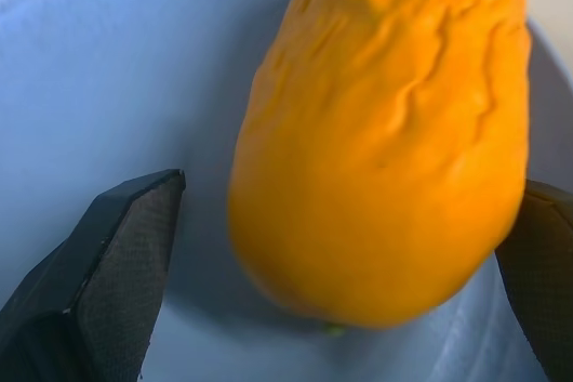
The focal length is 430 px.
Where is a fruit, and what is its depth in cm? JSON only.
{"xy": [388, 107], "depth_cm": 6.4}
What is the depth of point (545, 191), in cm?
7.9
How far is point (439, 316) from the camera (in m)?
0.104
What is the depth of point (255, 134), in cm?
7.5
